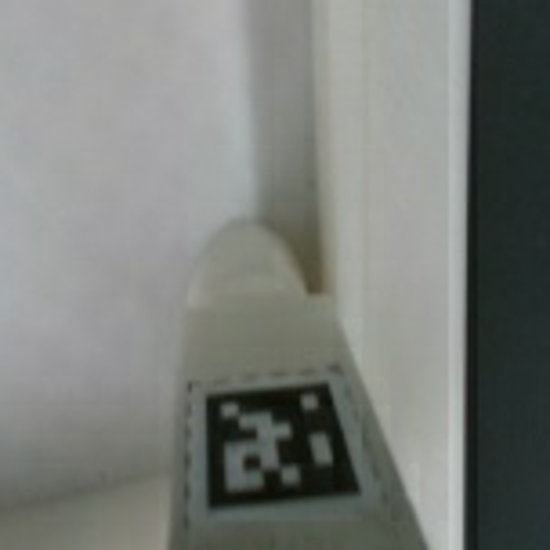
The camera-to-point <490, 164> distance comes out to 15cm.
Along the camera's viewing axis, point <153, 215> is 14cm out.
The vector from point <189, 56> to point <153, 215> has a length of 2cm.
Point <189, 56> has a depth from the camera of 13cm.
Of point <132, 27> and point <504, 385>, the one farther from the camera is point <504, 385>.
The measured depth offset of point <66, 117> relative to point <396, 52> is 2cm.
